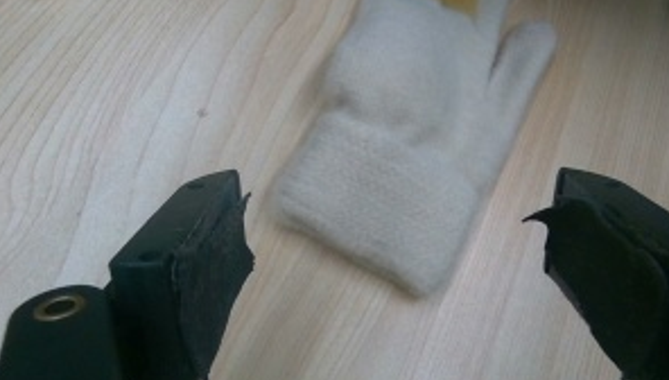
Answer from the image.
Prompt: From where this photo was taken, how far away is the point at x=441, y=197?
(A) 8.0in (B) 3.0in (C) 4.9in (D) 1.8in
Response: A

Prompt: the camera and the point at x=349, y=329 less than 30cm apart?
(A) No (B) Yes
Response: B

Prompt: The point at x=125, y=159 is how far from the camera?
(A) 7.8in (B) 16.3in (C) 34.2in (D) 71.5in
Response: A

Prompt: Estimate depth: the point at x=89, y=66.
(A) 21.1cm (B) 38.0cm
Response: A

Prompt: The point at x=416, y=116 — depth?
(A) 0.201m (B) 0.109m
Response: A

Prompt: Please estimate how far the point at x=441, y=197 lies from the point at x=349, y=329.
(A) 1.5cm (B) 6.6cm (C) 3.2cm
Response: B

